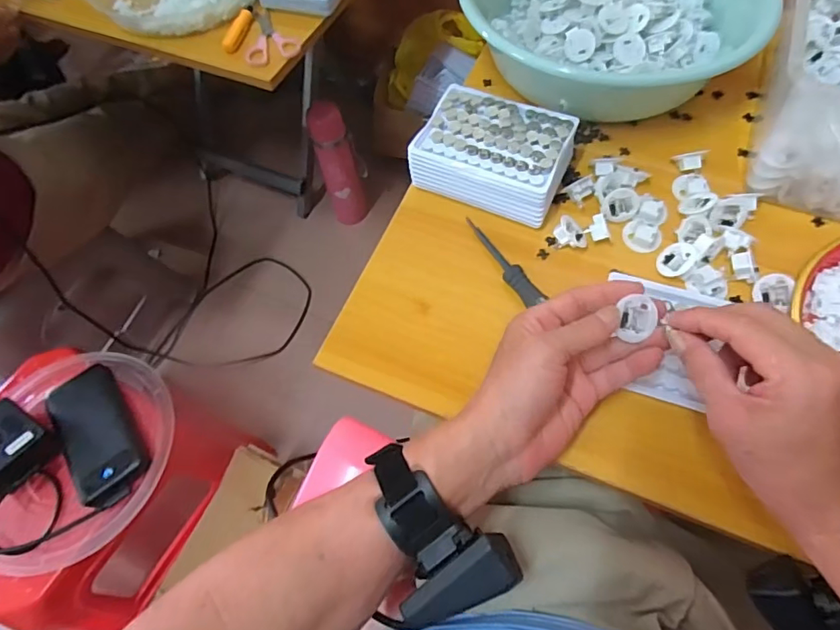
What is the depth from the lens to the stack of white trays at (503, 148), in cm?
48.9
